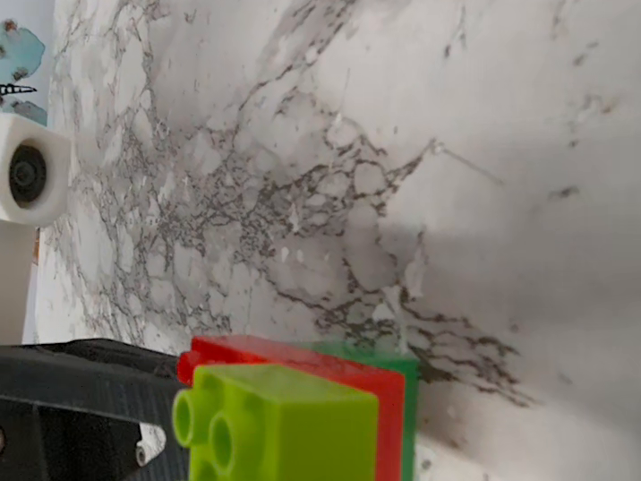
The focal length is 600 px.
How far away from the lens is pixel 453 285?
144 mm

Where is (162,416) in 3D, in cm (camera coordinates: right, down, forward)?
(-3.6, 3.8, 13.1)

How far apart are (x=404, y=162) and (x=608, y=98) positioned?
49 millimetres

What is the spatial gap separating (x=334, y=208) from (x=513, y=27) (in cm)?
6.4

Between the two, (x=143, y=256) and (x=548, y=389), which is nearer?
(x=548, y=389)

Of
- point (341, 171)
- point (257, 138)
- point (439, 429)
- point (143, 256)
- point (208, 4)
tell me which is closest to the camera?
point (439, 429)

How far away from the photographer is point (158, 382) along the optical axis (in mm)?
135

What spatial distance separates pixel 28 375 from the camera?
131 mm

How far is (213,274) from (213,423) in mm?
149

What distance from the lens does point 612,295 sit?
11.6cm

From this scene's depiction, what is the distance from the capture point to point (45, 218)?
0.596ft

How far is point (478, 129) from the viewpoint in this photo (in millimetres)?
141

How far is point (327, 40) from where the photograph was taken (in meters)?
0.188

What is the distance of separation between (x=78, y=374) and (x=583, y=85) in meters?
0.116

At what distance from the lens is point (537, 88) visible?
0.131 meters

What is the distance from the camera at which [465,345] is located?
14.0 cm

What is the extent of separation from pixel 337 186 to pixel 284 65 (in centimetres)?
5.2

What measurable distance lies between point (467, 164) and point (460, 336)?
0.035 metres

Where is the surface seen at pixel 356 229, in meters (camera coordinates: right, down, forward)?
(0.008, -0.002, 0.171)

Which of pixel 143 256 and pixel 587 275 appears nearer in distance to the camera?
pixel 587 275

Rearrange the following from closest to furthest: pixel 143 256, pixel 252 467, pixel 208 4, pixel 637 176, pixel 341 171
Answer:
pixel 252 467 < pixel 637 176 < pixel 341 171 < pixel 208 4 < pixel 143 256

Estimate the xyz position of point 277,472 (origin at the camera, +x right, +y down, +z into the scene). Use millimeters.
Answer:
(-7, 33, 90)

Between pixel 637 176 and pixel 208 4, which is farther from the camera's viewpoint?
pixel 208 4
